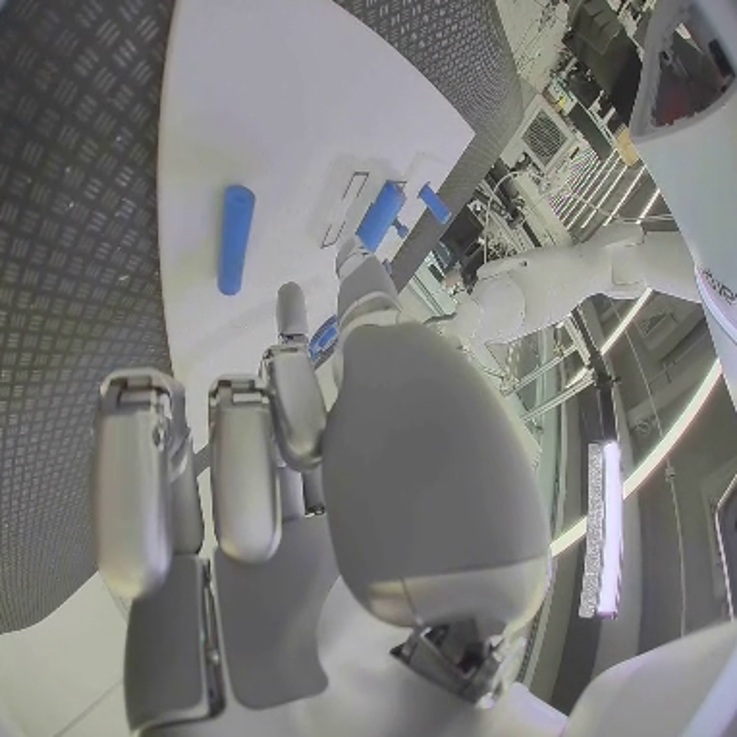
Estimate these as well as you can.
[INFO] the point at <425, 139> distance from viewpoint: 212 mm.
[INFO] depth at the point at <197, 390>: 209 mm.
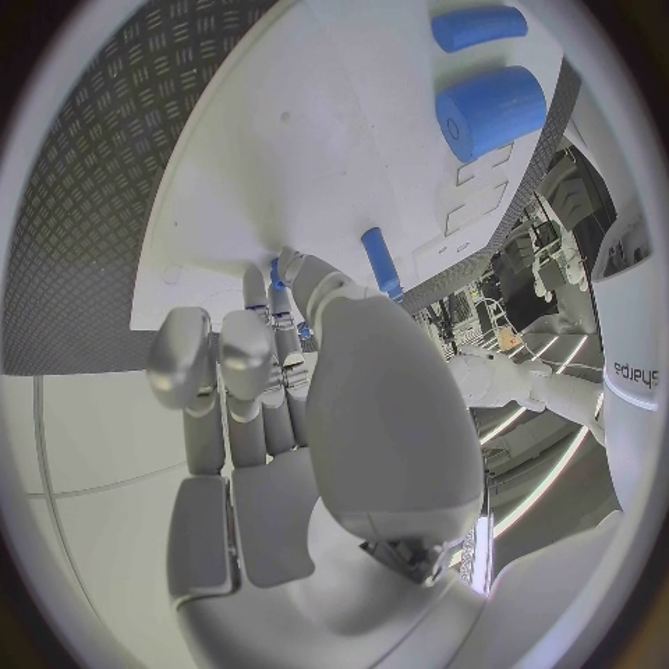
[INFO] the point at <473, 243> distance from viewpoint: 246 mm.
[INFO] depth at the point at <243, 187>: 84 mm.
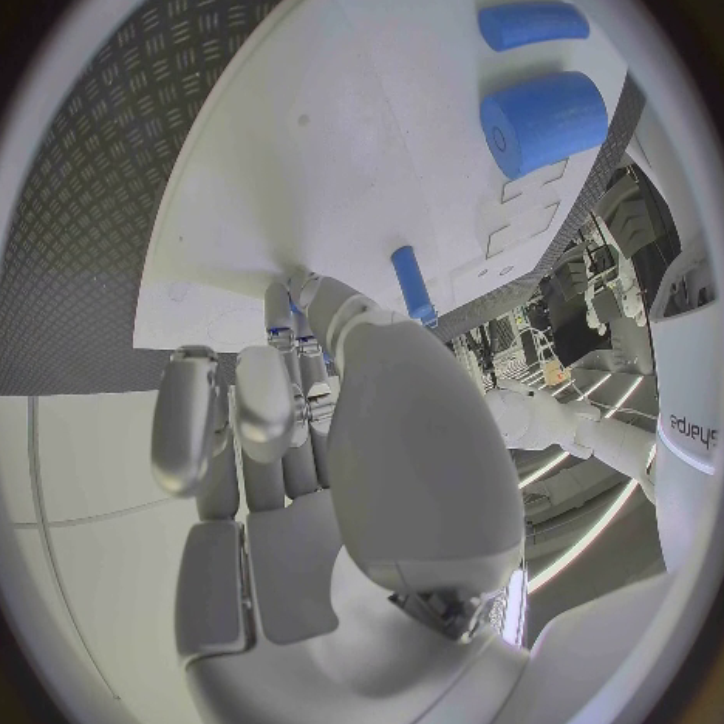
[INFO] the point at <437, 273> distance from viewpoint: 203 mm.
[INFO] depth at the point at <511, 338>: 2235 mm.
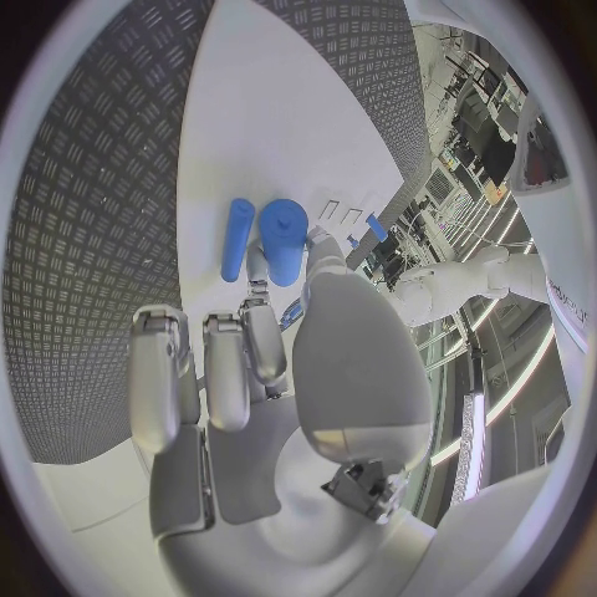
[INFO] the point at <200, 164> distance from viewpoint: 63 mm.
[INFO] depth at the point at <398, 205>: 416 mm.
